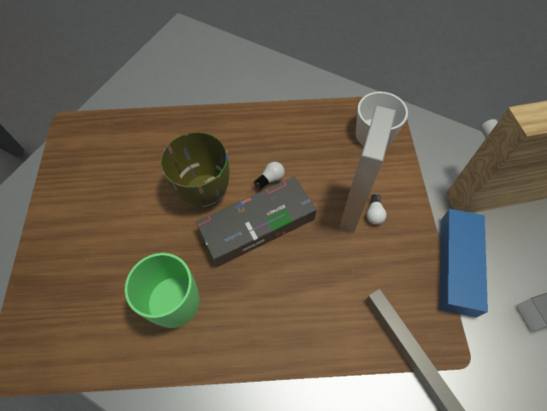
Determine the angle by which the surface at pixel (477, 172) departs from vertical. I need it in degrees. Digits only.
0
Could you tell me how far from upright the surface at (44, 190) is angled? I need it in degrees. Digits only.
90
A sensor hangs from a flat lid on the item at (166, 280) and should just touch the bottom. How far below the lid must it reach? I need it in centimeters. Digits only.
6.0
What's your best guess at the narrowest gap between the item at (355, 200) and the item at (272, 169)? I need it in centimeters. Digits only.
8.2
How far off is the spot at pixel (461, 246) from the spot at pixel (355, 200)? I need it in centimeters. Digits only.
13.1
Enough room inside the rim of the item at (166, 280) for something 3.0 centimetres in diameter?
Yes.
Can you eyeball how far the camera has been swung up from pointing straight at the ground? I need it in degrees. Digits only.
28
